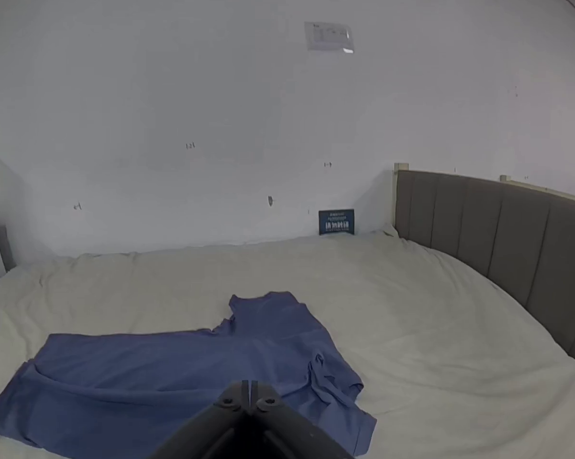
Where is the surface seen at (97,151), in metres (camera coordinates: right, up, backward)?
(-0.886, 0.409, -1.057)

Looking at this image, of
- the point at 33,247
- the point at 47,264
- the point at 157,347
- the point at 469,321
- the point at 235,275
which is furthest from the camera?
the point at 33,247

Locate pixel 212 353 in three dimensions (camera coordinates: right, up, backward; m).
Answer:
(-0.136, -0.226, -0.447)

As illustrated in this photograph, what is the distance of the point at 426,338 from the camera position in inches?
18.24

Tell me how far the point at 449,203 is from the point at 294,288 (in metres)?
0.582

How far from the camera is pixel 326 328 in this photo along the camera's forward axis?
0.528 metres

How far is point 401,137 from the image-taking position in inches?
48.87

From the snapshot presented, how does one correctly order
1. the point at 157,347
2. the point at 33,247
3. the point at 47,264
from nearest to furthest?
the point at 157,347, the point at 47,264, the point at 33,247

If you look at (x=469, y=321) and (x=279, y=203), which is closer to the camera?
(x=469, y=321)

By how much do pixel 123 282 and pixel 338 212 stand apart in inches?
38.06

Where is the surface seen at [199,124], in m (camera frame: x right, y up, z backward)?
(-0.373, 0.473, -1.111)

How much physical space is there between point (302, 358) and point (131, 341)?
353 millimetres

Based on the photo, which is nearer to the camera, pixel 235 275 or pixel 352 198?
pixel 235 275

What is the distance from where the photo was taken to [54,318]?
52.0 centimetres

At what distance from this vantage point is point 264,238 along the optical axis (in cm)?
126.1

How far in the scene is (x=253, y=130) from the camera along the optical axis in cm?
115.2

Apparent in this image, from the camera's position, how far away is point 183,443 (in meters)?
0.054

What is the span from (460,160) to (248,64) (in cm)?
118.6

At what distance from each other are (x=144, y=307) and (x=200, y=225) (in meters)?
0.633

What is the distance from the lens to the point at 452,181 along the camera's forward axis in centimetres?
78.5

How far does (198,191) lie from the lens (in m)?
1.174

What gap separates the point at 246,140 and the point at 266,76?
310mm
